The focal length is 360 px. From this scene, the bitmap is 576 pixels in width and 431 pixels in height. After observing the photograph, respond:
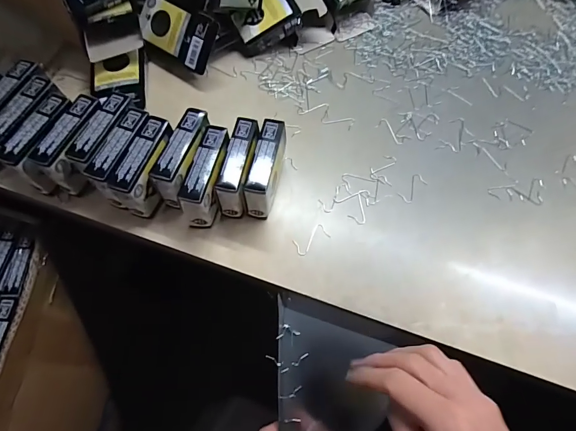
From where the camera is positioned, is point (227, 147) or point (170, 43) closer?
point (227, 147)

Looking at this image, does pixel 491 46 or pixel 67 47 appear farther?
pixel 491 46

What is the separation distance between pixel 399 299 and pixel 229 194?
0.171 metres

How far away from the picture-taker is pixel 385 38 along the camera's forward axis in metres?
0.441

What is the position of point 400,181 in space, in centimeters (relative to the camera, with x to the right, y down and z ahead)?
(11.4, -3.5, 36.1)

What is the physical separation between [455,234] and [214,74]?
307 mm

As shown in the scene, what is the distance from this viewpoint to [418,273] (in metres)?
0.322

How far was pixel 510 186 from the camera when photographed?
0.368 meters

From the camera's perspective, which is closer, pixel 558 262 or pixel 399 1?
pixel 558 262

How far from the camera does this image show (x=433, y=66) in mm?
425

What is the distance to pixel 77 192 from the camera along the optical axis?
0.321 meters

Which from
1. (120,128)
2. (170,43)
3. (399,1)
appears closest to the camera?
(120,128)

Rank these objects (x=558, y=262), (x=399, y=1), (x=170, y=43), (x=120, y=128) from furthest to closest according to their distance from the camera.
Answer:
1. (x=399, y=1)
2. (x=170, y=43)
3. (x=558, y=262)
4. (x=120, y=128)

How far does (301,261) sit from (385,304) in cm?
8.0

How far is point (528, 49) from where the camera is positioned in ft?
1.481

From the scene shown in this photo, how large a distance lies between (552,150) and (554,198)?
0.198 ft

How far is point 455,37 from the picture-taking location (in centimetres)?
44.9

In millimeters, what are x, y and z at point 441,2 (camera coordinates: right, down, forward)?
(198, -277, 461)

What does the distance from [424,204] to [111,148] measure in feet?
0.945

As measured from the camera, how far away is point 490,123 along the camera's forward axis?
1.309 ft

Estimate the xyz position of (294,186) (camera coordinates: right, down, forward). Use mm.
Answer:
(7, -29, 349)

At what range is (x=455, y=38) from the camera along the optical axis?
44.9 centimetres

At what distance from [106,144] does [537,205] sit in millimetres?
409
